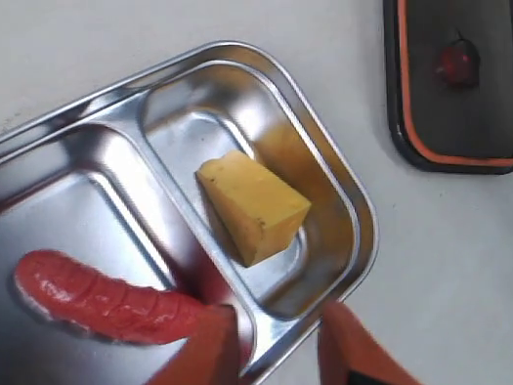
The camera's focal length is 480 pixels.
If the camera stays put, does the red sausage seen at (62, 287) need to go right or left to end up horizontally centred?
right
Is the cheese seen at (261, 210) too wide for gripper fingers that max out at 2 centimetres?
yes
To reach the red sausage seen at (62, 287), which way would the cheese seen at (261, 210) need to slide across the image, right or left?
left
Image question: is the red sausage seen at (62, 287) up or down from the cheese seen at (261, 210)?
down
